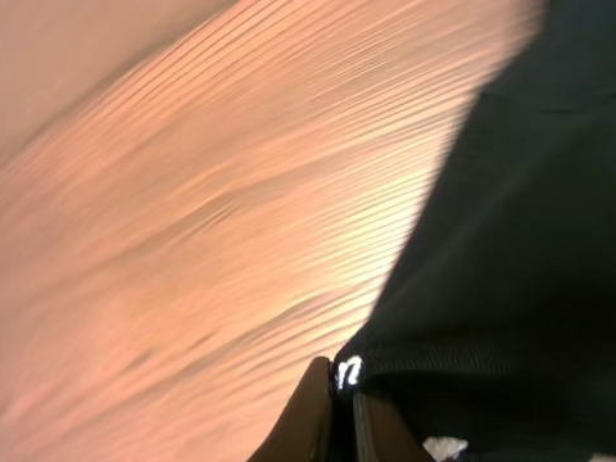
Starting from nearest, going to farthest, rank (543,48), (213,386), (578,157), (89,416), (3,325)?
(578,157) → (543,48) → (213,386) → (89,416) → (3,325)

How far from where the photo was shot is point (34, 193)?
0.44 m

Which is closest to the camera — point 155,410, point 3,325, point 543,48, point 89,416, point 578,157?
point 578,157

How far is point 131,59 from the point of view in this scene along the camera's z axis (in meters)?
0.40

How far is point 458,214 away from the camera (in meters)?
0.25

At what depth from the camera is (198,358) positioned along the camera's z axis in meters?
0.34

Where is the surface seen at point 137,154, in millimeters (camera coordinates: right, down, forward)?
(-152, -69, 386)

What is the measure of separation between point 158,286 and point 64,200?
14.7 cm

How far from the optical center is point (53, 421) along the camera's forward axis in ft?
1.32

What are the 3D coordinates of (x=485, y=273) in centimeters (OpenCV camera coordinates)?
(10.6, 2.6, 24.0)

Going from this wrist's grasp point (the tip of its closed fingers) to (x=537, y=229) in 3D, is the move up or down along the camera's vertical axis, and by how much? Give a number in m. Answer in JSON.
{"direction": "up", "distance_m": 0.035}

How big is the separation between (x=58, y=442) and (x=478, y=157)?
436mm

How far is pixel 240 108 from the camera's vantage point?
1.121ft

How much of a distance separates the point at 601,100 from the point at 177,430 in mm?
376

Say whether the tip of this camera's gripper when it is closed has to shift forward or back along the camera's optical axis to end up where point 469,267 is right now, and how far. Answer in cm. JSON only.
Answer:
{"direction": "forward", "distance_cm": 15.0}

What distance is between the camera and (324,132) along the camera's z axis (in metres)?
0.31

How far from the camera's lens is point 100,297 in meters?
0.39

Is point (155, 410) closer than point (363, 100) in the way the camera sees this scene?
No

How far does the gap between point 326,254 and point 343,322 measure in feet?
0.16

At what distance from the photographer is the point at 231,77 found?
34.8 centimetres

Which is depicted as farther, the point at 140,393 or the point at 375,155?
the point at 140,393

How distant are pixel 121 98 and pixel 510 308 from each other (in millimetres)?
376

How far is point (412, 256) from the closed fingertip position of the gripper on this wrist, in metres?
0.18

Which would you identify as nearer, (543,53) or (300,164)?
(543,53)

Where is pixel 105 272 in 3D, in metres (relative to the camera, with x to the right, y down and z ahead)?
(-0.182, 0.038, 0.391)

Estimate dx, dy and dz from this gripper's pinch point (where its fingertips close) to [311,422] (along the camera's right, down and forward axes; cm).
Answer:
(-0.7, -0.5, -3.1)

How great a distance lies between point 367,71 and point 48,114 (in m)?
0.33
